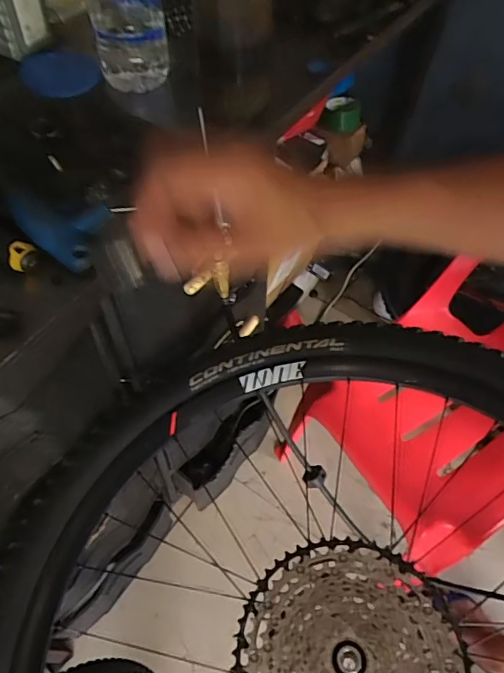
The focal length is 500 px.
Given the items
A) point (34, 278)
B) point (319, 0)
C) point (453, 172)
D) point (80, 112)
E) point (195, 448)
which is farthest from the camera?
point (195, 448)

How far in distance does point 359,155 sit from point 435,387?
872mm

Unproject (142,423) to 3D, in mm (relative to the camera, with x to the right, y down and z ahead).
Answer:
(-132, 105, 596)

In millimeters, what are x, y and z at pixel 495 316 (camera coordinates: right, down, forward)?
(508, -41, 1033)

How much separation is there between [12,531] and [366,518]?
2.909 feet

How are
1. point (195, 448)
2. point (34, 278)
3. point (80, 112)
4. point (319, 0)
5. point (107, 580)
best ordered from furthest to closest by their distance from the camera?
1. point (195, 448)
2. point (107, 580)
3. point (319, 0)
4. point (80, 112)
5. point (34, 278)

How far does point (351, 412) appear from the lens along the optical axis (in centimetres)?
89.0

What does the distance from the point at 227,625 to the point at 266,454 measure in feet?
1.268

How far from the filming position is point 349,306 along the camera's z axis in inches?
57.63

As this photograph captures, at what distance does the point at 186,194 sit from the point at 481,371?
425 mm

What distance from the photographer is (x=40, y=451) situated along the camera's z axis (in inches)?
20.84

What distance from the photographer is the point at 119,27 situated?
0.627 meters

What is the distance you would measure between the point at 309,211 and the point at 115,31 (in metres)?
0.493

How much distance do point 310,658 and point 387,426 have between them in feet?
1.728

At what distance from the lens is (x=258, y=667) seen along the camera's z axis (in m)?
0.429

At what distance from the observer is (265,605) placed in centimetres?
45.9

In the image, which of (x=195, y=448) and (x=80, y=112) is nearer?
(x=80, y=112)

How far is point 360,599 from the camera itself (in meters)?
0.438

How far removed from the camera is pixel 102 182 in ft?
1.726

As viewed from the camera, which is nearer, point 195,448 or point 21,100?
point 21,100

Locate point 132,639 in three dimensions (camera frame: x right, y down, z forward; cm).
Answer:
(-24.2, 61.3, 100.4)

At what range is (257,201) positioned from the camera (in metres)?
0.294

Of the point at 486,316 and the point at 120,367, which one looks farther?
the point at 486,316
